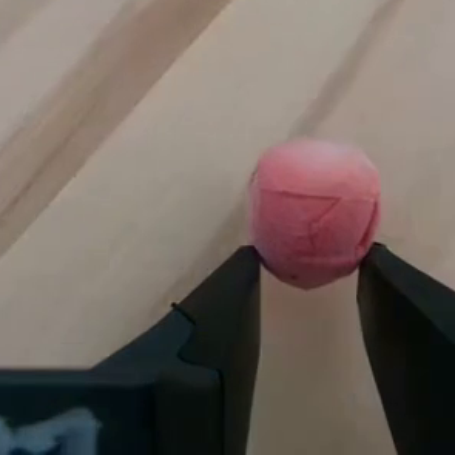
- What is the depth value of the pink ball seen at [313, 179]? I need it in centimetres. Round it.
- The camera is separated from the pink ball seen at [313, 179] by 9 cm.
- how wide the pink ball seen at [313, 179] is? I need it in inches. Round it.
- Edge to edge, the pink ball seen at [313, 179] spans 1 in.
